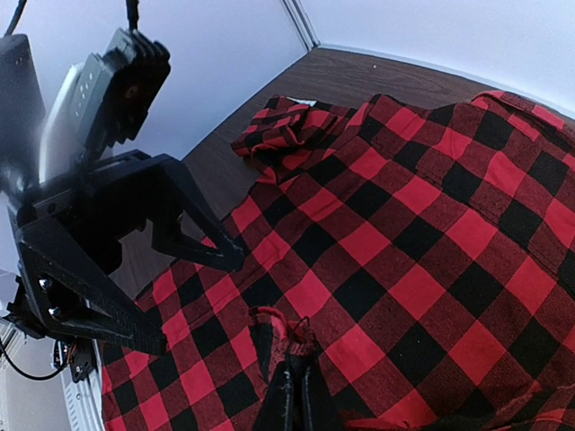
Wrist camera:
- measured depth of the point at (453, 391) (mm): 191
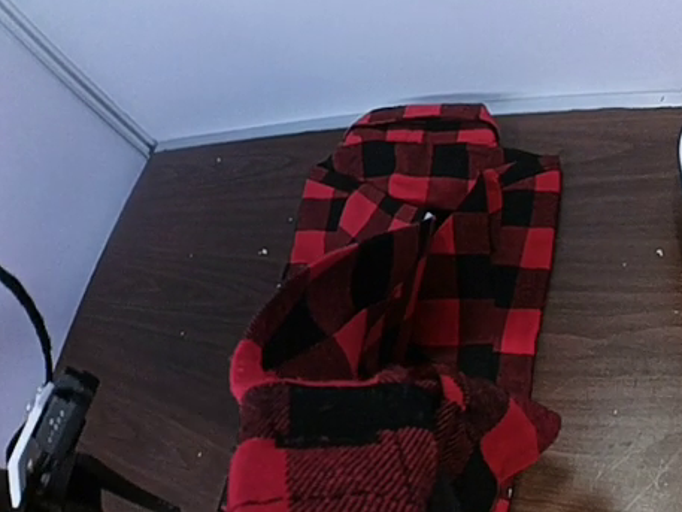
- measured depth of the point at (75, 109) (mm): 771
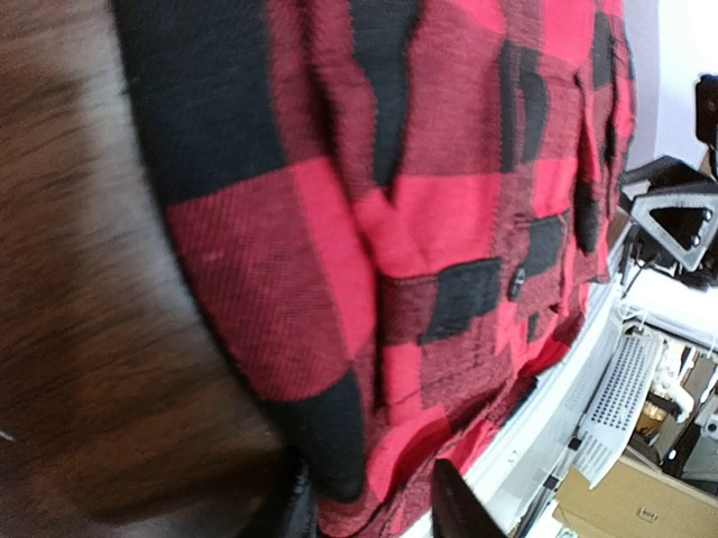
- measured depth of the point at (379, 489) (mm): 101
